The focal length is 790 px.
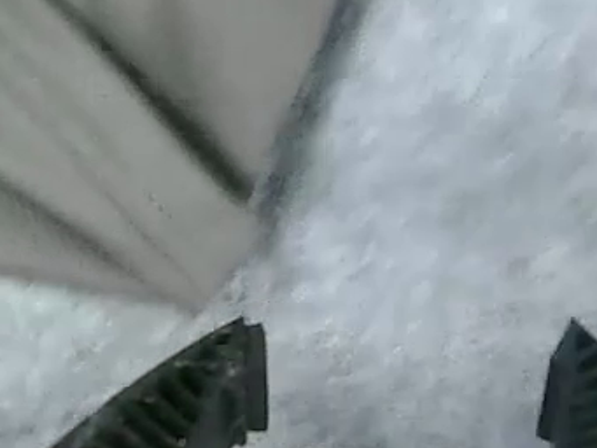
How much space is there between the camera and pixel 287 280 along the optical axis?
0.18 m

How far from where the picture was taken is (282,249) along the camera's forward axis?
17.9 cm

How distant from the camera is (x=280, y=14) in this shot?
0.16 m

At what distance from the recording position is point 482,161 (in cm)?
17.6

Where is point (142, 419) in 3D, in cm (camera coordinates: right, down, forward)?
(-2.0, 2.5, 10.3)

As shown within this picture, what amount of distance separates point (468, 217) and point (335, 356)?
45 millimetres

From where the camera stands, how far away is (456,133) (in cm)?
17.4

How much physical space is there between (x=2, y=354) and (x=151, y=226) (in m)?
0.05

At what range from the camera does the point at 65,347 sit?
7.20 inches

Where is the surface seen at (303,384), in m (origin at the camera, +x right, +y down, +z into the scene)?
(0.001, 0.038, 0.190)

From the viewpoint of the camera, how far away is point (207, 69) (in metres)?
0.17

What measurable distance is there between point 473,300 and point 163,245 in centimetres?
7.3

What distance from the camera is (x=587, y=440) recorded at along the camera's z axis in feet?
0.33

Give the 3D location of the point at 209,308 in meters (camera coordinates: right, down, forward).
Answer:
(-0.020, 0.020, 0.182)

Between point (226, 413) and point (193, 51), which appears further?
point (193, 51)

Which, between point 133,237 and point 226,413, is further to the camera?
point 133,237

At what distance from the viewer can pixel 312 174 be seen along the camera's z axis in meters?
0.17

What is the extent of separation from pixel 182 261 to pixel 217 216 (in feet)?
0.04

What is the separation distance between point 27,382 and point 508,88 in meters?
0.13

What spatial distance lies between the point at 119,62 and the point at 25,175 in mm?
32
